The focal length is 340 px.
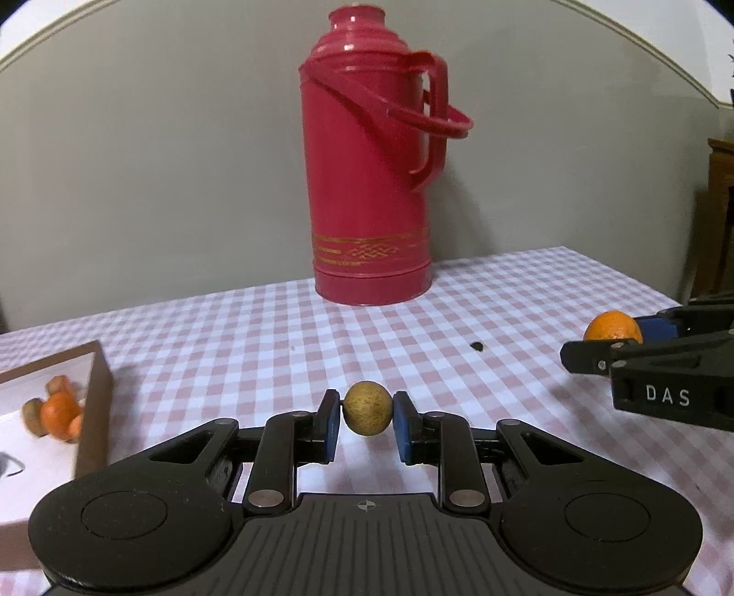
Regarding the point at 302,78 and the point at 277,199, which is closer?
the point at 302,78

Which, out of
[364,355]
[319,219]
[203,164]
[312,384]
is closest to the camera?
[312,384]

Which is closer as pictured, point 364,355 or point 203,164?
point 364,355

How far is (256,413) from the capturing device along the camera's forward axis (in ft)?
0.786

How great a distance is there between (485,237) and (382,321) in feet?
1.015

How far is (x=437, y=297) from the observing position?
409 millimetres

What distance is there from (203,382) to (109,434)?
10.1 centimetres

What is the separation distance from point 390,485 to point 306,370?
0.137 m

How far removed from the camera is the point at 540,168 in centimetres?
52.5

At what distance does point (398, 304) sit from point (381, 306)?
20mm

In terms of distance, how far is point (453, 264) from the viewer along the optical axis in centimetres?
51.0

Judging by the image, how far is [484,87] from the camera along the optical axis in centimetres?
44.7

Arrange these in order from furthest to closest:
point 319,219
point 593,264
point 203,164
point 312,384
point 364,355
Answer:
point 593,264 → point 203,164 → point 319,219 → point 364,355 → point 312,384

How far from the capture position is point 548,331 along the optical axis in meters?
0.320

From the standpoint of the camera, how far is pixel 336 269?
391 mm

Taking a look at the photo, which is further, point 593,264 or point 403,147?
point 593,264

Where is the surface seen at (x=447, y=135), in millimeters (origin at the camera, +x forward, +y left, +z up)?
(298, -78, 178)

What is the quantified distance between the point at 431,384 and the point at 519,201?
0.441 m

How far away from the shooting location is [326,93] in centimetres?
29.9

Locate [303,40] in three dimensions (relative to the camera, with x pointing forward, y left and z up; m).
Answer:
(0.370, 0.092, 0.398)

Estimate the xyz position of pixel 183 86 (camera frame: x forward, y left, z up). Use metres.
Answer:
(0.360, 0.267, 0.332)

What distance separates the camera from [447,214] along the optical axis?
530 mm

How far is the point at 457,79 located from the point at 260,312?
1.507ft
